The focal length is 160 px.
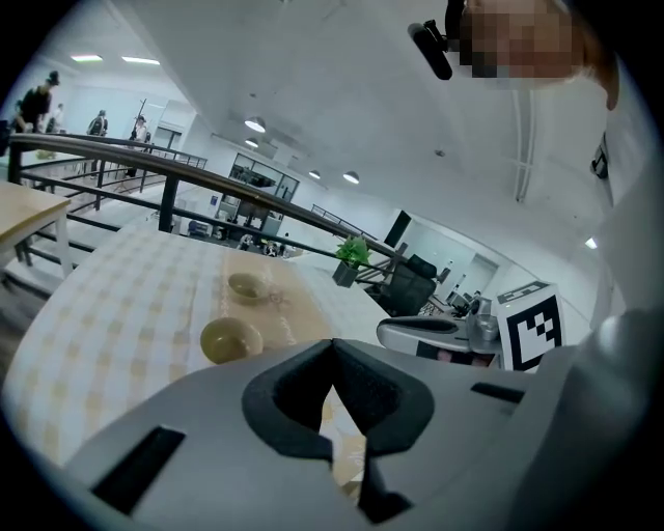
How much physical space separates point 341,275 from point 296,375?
783 millimetres

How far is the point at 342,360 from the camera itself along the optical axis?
3.50 inches

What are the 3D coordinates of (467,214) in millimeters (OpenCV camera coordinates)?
(3072, -1118, 2798)

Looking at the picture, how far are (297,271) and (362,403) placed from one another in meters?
0.73

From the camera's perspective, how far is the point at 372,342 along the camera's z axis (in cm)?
53.0

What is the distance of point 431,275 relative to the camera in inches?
61.01

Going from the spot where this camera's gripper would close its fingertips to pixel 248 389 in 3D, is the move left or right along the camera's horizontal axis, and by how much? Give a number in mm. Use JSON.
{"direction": "left", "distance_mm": 40}

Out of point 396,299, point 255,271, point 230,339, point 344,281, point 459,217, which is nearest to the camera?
point 230,339

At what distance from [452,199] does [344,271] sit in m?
3.89

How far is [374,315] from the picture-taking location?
2.381 ft

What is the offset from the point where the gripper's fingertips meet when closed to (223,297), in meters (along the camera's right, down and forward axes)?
(-0.322, 0.045, 0.292)

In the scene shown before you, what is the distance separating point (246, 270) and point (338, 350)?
0.58 m

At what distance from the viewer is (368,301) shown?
2.798 ft

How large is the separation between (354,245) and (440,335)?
0.62 m

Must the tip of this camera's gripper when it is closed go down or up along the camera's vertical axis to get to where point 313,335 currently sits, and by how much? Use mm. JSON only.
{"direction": "down", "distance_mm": 161}

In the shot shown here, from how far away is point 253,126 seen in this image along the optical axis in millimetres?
2784

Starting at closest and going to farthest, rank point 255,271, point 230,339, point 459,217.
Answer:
1. point 230,339
2. point 255,271
3. point 459,217

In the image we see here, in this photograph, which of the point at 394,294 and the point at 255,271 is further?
the point at 394,294

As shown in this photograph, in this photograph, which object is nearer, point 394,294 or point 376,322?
point 376,322

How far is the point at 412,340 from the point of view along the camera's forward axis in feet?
0.47

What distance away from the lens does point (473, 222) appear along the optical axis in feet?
8.88

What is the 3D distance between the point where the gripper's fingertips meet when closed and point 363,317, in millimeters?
600

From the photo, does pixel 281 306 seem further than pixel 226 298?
Yes

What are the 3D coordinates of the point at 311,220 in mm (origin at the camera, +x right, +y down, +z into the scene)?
(-125, -281, 993)

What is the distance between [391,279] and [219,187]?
1.69m

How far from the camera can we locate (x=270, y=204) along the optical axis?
0.82 metres

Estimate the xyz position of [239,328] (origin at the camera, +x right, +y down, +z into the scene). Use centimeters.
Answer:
(-20.2, 14.3, 30.3)
